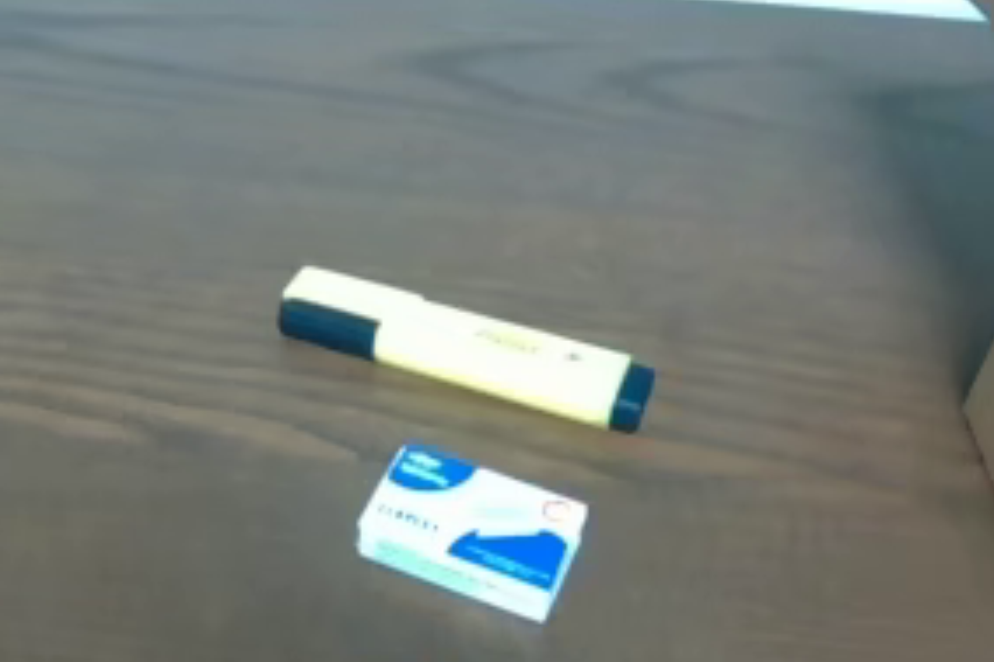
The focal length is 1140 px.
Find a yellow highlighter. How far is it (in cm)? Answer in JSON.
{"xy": [568, 380], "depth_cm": 33.6}
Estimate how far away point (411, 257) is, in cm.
39.8
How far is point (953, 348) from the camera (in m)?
0.38
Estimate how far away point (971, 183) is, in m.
0.45
